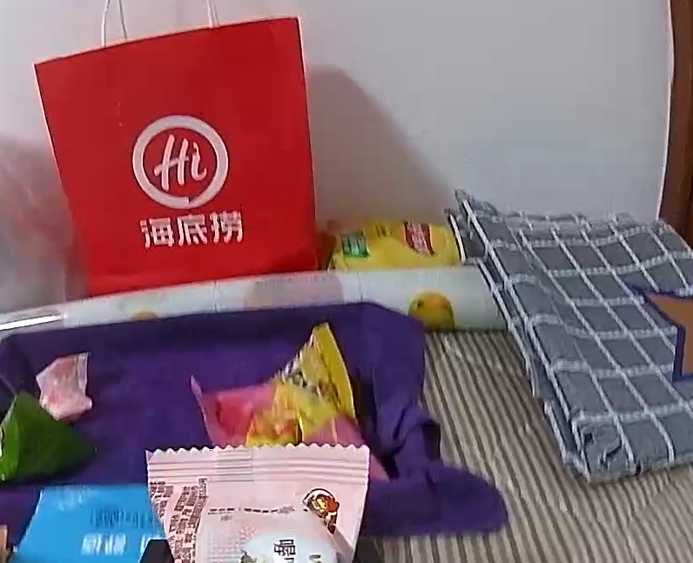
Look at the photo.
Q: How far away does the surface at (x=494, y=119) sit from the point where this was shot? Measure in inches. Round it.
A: 23 in.
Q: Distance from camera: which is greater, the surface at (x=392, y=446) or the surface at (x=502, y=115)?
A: The surface at (x=502, y=115).
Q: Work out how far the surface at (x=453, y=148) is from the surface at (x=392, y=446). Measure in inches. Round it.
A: 15 in.
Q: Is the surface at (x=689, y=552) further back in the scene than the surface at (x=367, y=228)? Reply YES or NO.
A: NO.
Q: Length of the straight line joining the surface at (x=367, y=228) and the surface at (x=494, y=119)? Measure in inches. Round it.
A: 8 in.
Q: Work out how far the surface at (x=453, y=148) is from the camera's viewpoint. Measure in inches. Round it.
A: 23 in.
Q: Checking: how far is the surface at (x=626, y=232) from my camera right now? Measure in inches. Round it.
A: 21 in.
